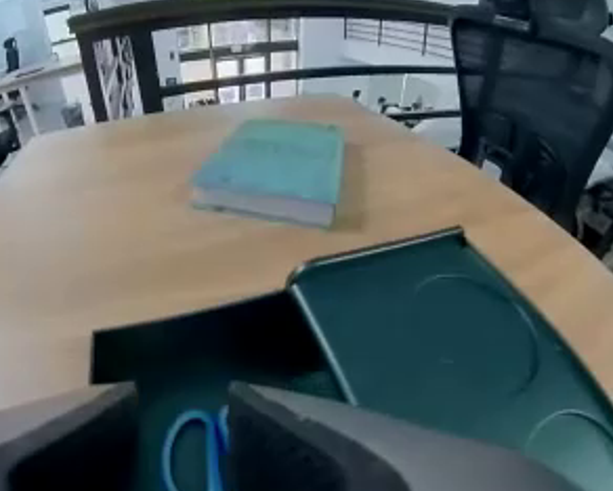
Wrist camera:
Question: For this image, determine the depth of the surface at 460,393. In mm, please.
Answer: Approx. 157 mm

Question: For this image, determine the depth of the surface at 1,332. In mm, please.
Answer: Approx. 181 mm

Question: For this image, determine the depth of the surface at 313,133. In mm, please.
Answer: Approx. 491 mm

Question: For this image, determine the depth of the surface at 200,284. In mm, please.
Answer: Approx. 271 mm

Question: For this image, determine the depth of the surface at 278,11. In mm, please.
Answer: Approx. 771 mm

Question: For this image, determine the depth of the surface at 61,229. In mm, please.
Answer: Approx. 299 mm

